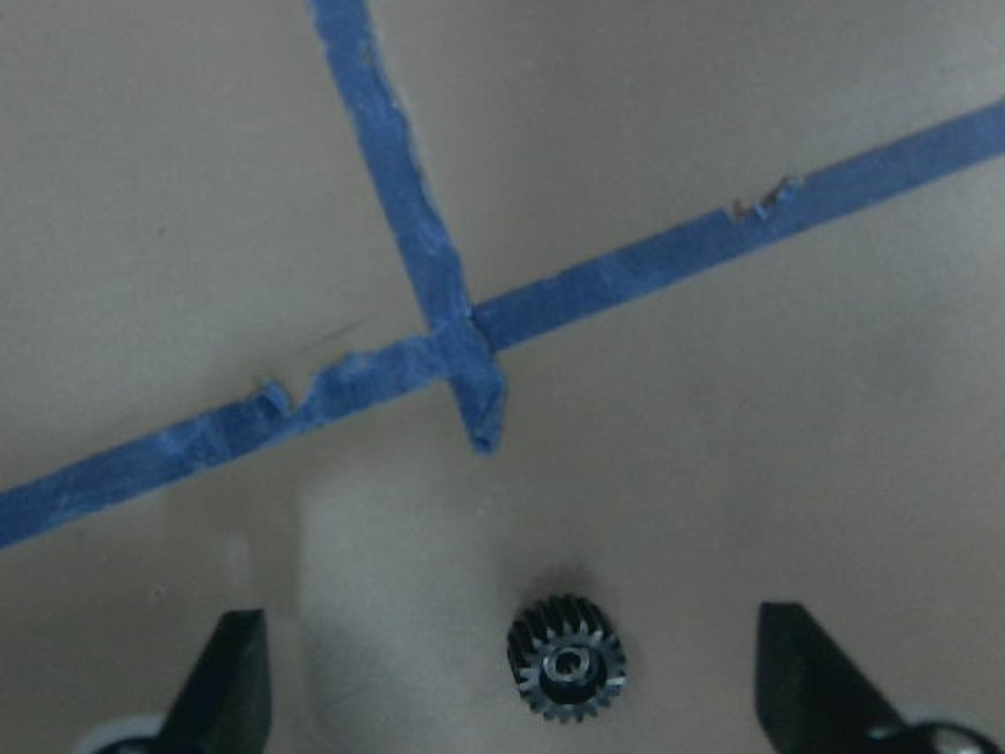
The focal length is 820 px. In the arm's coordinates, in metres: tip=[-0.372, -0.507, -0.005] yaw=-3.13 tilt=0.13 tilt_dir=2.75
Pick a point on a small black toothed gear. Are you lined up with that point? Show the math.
Small black toothed gear: at (567, 652)
Spot straight below the gripper: (503, 617)
Gap right in the picture ≈ 0.012 m
Gap up in the picture ≈ -0.006 m
Picture right, in the arm's axes = (cos(yaw), sin(yaw)) = (cos(-3.13), sin(-3.13)) = (-1.000, -0.012)
Picture up, in the arm's axes = (-sin(yaw), cos(yaw)) = (0.012, -1.000)
Move = gap right × picture right + gap up × picture up = 0.012 × (-1.000, -0.012) + (-0.006) × (0.012, -1.000) = (-0.012, 0.006) m
New position = tip + move = (-0.372, -0.507) + (-0.012, 0.006) = (-0.384, -0.501) m
Distance to move = √((-0.012)² + 0.006²) = 0.013 m
Lined up (within 0.02 m)? 0.013 < 0.02, so yes
